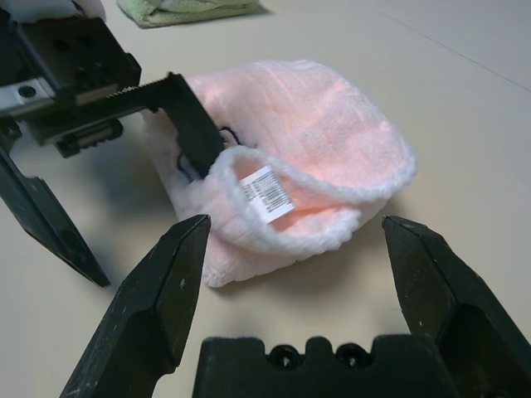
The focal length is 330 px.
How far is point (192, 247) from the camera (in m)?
0.104
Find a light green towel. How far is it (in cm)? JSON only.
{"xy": [148, 12], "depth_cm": 38.1}
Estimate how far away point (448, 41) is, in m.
0.455
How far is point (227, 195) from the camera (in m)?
0.150
